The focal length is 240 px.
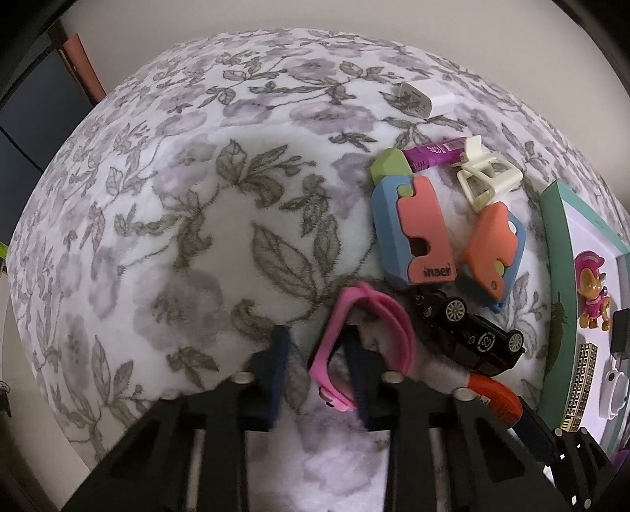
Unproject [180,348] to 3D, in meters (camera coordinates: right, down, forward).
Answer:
(-0.080, 0.047, 0.125)

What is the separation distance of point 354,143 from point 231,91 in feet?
0.54

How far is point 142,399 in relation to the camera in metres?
0.11

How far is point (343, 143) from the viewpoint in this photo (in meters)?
0.17

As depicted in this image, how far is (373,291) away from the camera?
12.4 centimetres

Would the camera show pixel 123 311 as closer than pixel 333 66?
Yes

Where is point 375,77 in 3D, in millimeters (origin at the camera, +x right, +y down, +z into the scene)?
(70, -220, 204)

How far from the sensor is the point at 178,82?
23.4 centimetres

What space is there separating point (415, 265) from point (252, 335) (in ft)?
0.31

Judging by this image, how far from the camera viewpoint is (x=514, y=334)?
88 mm

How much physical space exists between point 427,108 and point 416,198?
12.0 cm

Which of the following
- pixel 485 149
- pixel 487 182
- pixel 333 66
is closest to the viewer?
pixel 487 182

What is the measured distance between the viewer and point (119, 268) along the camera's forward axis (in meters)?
0.14

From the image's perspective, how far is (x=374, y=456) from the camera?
0.10 meters

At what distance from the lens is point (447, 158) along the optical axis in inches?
5.98

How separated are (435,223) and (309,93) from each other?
7.12 inches

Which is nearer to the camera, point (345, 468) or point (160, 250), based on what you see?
point (345, 468)

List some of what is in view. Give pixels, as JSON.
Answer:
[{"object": "pink band", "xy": [366, 331]}]
